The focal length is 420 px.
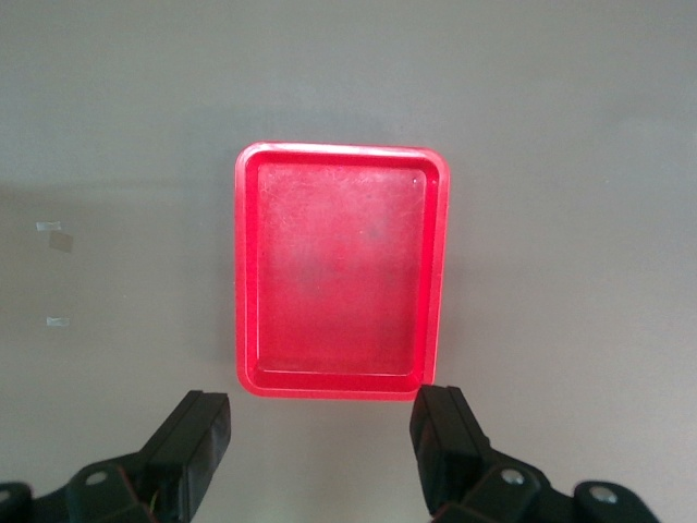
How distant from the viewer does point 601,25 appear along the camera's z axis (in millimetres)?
517

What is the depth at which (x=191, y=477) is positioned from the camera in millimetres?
162

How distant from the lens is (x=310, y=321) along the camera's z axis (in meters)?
0.58

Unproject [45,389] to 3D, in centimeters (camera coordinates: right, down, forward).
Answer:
(-43.6, 18.0, 59.4)

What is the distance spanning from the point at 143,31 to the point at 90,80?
0.09m

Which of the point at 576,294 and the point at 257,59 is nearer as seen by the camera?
the point at 257,59

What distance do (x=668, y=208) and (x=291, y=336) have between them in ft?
1.76

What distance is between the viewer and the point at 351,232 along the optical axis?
1.832ft

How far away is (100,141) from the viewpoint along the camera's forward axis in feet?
1.76

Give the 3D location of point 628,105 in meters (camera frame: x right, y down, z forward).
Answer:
(0.355, -0.202, 0.534)

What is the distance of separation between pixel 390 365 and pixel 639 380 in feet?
1.19

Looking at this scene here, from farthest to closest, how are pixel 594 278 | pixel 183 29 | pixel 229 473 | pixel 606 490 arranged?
pixel 229 473 > pixel 594 278 > pixel 183 29 > pixel 606 490

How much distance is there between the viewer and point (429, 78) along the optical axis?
0.53m

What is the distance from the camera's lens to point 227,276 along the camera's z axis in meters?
0.57

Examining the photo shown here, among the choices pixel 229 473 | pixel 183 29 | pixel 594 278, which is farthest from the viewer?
pixel 229 473

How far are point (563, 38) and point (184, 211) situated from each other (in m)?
0.53

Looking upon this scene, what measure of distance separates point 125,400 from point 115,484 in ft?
1.79

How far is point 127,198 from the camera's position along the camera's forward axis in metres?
0.55

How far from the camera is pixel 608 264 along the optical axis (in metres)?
0.57

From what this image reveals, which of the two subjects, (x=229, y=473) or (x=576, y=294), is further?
(x=229, y=473)

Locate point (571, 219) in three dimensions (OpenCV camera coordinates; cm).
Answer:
(29.3, -5.8, 55.9)

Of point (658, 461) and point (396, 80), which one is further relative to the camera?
point (658, 461)

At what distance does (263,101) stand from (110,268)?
0.990ft
